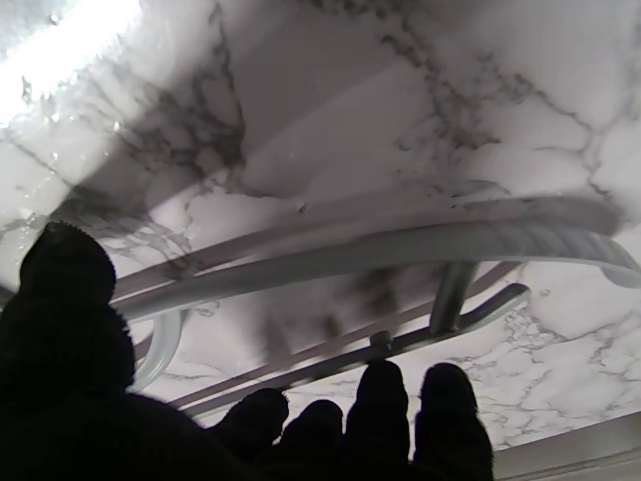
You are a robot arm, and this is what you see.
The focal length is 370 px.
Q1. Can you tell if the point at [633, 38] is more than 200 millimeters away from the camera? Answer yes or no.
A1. no

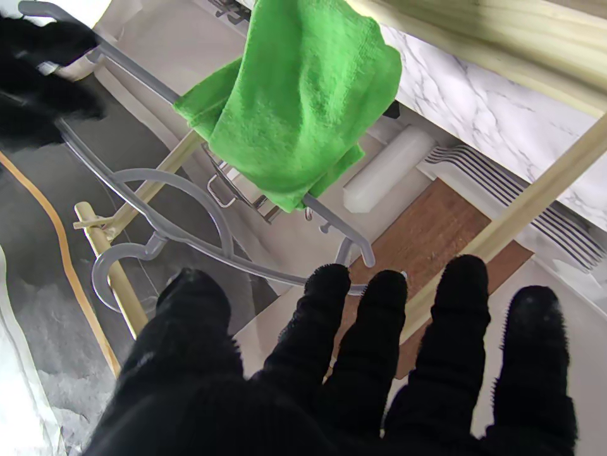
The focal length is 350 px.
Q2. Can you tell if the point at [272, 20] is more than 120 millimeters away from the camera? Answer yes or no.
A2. yes

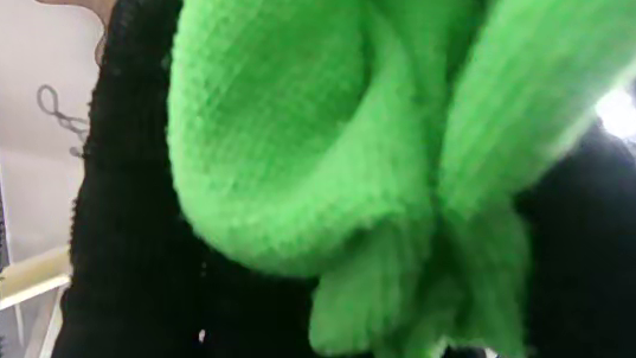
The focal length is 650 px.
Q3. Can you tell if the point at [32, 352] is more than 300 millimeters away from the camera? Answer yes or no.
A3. yes

